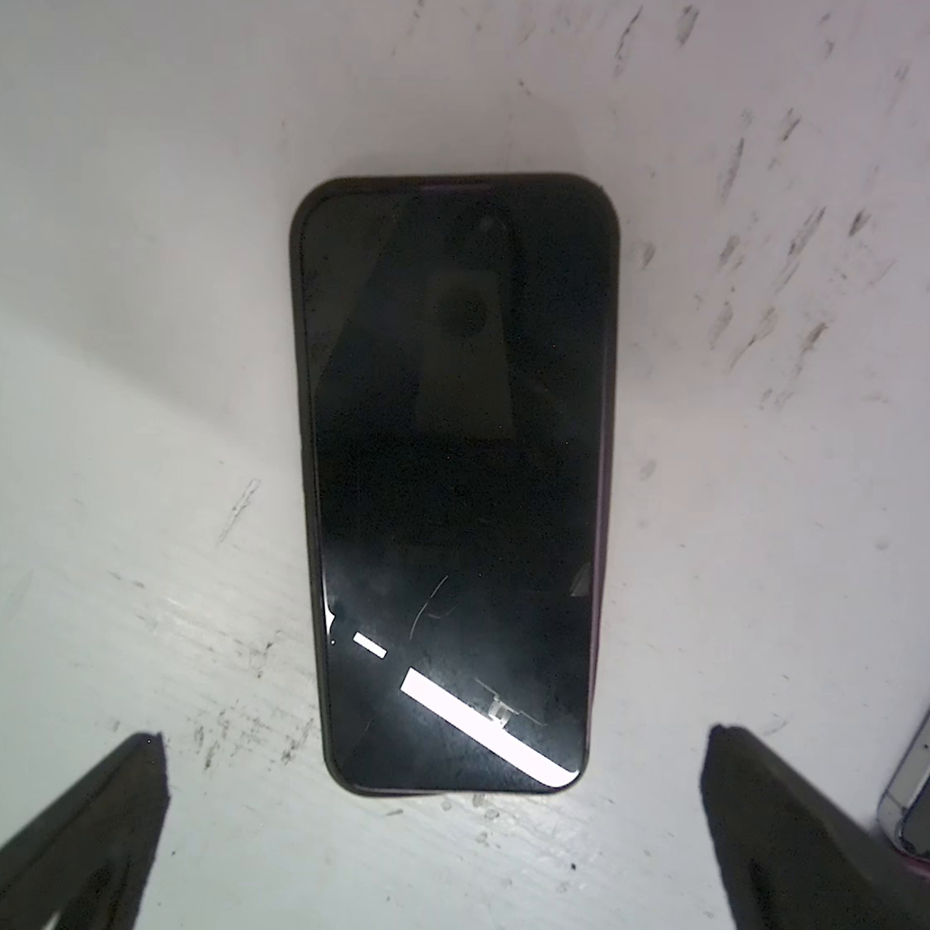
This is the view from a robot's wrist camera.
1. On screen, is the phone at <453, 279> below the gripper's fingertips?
no
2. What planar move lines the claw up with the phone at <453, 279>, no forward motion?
right: 0.3 cm, then up: 6.2 cm
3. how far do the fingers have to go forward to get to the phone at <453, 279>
6.8 cm
